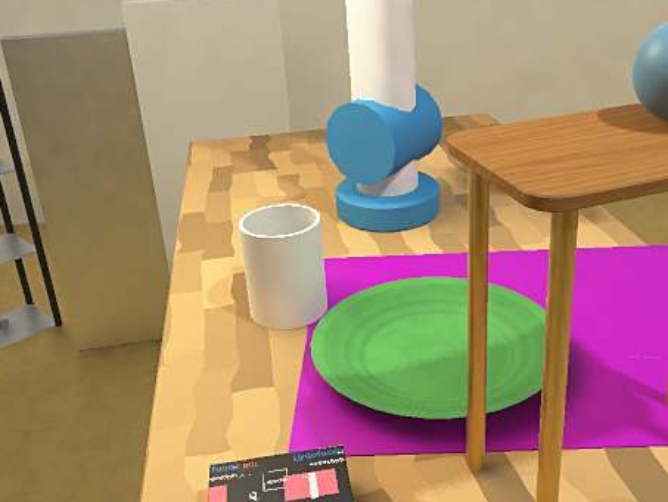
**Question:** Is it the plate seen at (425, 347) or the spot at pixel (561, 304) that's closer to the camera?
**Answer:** The spot at pixel (561, 304)

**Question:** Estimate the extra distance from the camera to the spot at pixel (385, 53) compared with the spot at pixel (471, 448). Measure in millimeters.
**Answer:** Approx. 286 mm

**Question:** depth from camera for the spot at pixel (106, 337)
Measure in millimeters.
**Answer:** Approx. 2316 mm

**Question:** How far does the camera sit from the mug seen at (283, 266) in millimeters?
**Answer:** Approx. 646 mm

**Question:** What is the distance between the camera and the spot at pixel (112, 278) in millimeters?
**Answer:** Approx. 2234 mm

